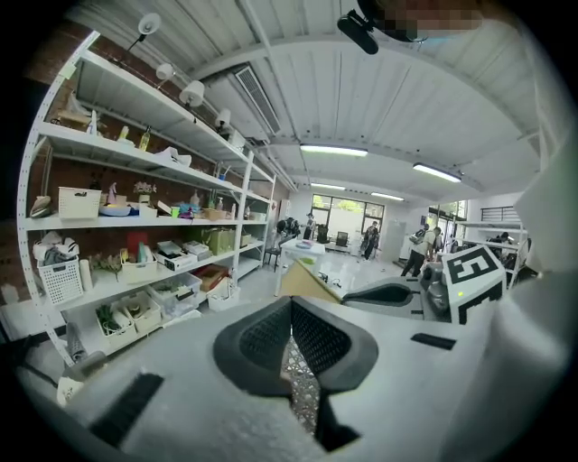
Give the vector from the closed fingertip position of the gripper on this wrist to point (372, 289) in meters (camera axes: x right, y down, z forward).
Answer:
(0.109, 0.029, 0.056)

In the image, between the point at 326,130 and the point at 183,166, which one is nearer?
the point at 183,166

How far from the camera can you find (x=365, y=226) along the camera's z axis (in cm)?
512.9

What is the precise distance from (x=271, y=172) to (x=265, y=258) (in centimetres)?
252.7

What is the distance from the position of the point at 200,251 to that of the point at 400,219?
6.529 m

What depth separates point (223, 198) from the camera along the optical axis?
2.229 m

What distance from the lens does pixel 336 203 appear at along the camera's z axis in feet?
17.545

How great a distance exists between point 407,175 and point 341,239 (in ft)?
10.832

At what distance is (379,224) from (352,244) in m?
1.424

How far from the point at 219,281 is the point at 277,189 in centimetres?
389.4

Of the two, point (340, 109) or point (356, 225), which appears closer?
point (340, 109)

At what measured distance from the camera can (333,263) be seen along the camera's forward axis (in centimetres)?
390.8

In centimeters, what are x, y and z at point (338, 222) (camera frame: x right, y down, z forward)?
(198.9, -31.8, 536.1)

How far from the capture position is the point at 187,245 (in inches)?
49.22

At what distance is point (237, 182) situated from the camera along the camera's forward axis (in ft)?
8.242

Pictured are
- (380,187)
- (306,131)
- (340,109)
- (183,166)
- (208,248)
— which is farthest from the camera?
(380,187)

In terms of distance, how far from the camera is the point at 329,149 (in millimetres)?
2173

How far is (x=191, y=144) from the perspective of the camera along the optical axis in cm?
124.5

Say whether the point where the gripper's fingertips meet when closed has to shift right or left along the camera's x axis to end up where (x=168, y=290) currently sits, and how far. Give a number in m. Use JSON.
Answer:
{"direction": "left", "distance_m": 1.160}

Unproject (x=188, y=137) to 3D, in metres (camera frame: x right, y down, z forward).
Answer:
(-1.052, -0.970, 1.070)

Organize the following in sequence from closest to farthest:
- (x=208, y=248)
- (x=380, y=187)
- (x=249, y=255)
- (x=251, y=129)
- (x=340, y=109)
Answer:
(x=208, y=248) → (x=340, y=109) → (x=251, y=129) → (x=249, y=255) → (x=380, y=187)

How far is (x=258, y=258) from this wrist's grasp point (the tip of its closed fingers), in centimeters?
290.0

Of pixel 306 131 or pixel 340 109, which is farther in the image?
pixel 306 131

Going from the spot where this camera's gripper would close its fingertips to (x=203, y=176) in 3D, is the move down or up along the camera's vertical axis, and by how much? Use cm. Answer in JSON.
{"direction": "up", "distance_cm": 54.1}

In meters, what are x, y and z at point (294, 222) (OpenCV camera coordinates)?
(0.129, -0.177, 3.083)

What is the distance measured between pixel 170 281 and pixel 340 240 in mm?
5426

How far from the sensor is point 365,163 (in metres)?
2.946
